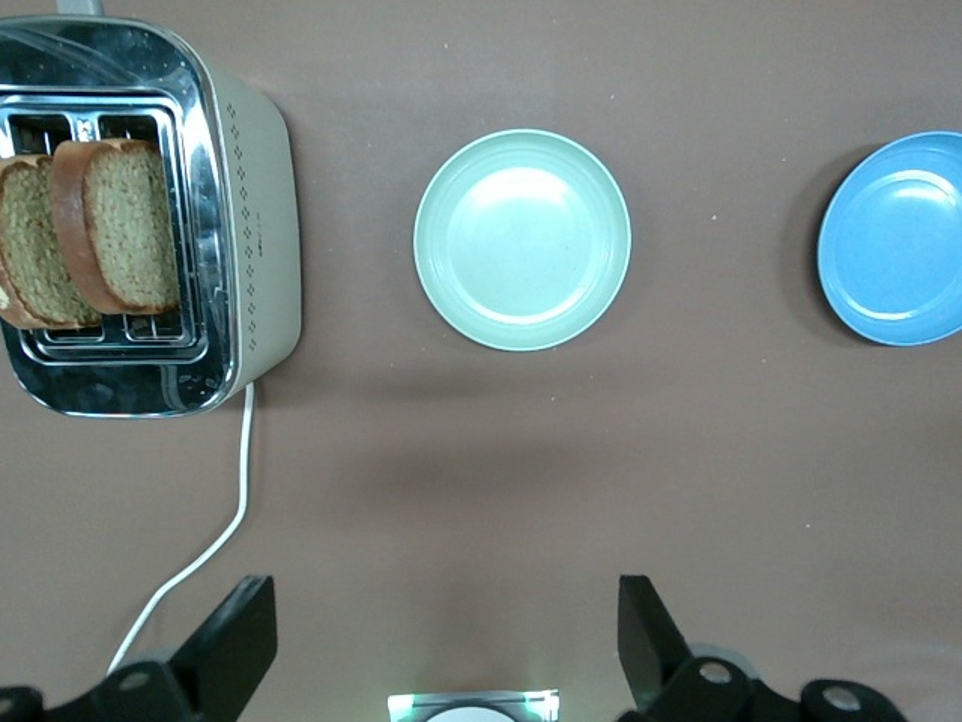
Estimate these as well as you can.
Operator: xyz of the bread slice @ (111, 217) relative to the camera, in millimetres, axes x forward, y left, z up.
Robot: [342, 221, 89]
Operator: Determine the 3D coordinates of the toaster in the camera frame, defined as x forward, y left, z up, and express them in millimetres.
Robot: [344, 240, 173]
